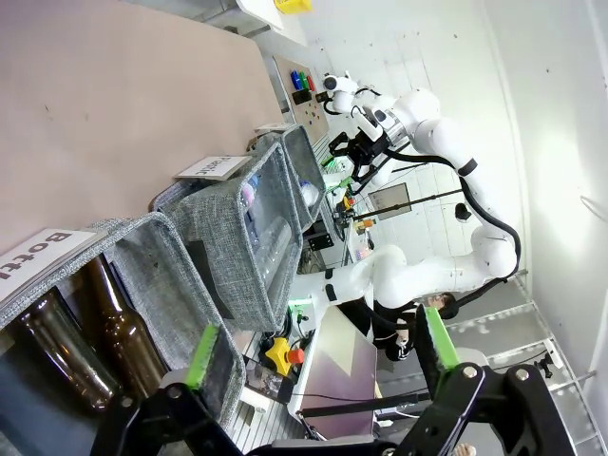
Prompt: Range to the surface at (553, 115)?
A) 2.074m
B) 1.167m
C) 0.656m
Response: A) 2.074m

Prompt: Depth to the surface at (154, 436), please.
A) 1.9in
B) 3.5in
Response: B) 3.5in

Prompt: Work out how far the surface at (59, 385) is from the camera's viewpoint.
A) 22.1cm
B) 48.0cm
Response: A) 22.1cm

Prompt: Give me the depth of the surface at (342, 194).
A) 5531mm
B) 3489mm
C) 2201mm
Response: C) 2201mm

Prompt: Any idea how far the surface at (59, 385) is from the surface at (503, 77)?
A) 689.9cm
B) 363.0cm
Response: B) 363.0cm

